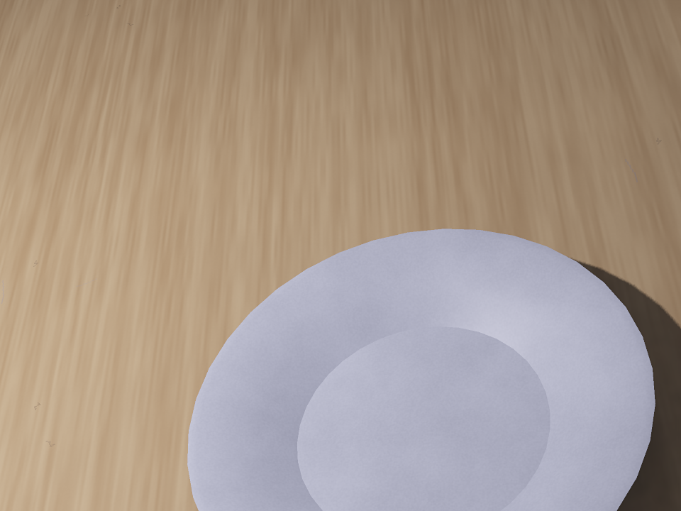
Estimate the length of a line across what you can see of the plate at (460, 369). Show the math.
Real size ≈ 14.4 cm
Edges: (208, 369), (652, 369)
Size in pixels = 652 - 208 = 444 px
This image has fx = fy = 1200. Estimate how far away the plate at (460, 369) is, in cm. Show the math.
Depth = focal length × real size / size in pixels = 1200 × 14.4 / 444 = 38.9 cm
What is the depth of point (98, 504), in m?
0.40
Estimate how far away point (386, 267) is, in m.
0.42
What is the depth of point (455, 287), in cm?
41.1
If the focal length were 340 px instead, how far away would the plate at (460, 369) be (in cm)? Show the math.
Depth = focal length × real size / size in pixels = 340 × 14.4 / 444 = 11.0 cm
